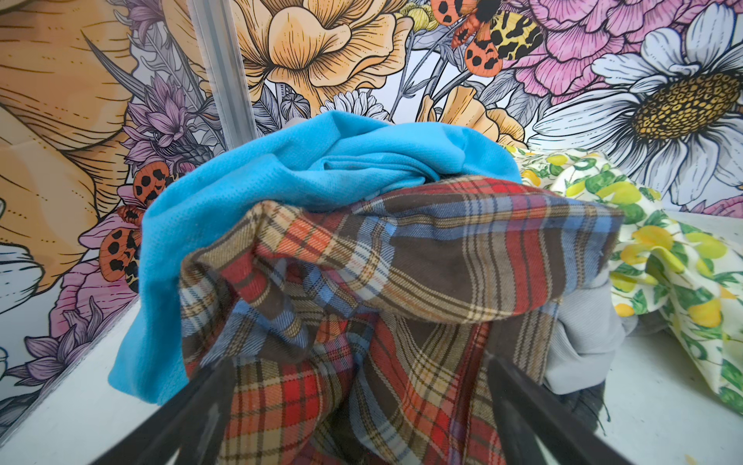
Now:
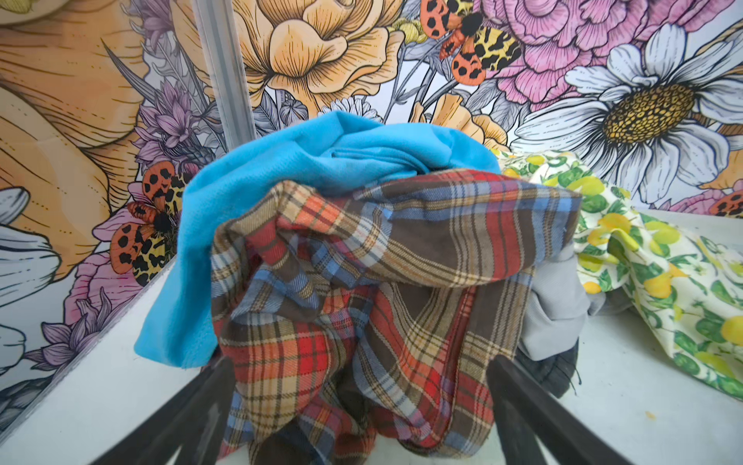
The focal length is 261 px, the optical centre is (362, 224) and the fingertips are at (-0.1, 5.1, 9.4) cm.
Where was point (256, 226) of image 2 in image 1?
[227, 259]
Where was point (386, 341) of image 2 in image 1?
[386, 381]
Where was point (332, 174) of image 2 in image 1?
[322, 192]
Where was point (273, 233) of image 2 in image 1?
[248, 267]
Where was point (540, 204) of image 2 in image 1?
[571, 223]
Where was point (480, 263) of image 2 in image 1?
[499, 294]
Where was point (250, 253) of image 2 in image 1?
[227, 284]
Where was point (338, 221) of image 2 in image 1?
[328, 250]
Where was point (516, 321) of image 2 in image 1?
[539, 357]
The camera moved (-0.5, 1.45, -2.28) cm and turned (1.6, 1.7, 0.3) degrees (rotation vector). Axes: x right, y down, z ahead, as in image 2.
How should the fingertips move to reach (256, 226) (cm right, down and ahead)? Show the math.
Match in image 1: (227, 259)
Lens distortion: small
Corrected for the turn = (227, 259) rotated by (-1.6, -1.7, -0.3) degrees = (217, 268)
Shift in y = 268 - 226 = 42 px
Pixels from centre = 268 - 224 = 44 px
Depth = (focal length * move down - pixels from centre * move ahead) / shift = (261 * 1.45 - 44 * (-2.28)) / 42 = (378.45 - (-100.32)) / 42 = 478.77 / 42 = 11.4 cm
Right of the camera = (x - centre x) * depth / focal length = (256 - 362) * 11.4 / 261 = -4.6 cm
Down from the camera = (y - centre y) * depth / focal length = (226 - 224) * 11.4 / 261 = 0.1 cm
Offset = (right, down, depth) - fingertips = (-4.6, 0.1, 11.4) - (-0.1, 5.1, 9.4) = (-4.5, -5.0, 2.0) cm
Is that point where the fingertips would close? no
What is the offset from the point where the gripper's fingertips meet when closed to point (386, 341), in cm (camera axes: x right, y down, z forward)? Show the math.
Match in image 1: (386, 381)
Lens distortion: small
Corrected for the turn = (386, 381) rotated by (-1.6, -1.7, -0.3) degrees = (379, 391)
Shift in y = 391 - 341 = 50 px
Pixels from centre = 391 - 224 = 167 px
Depth = (focal length * move down - pixels from centre * move ahead) / shift = (261 * 1.45 - 167 * (-2.28)) / 50 = (378.45 - (-380.76)) / 50 = 759.21 / 50 = 15.2 cm
Right of the camera: about 1.4 cm
Down from the camera: about 6.4 cm
Offset = (right, down, depth) - fingertips = (1.4, 6.4, 15.2) - (-0.1, 5.1, 9.4) = (1.5, 1.3, 5.8) cm
Is that point where the fingertips would close? no
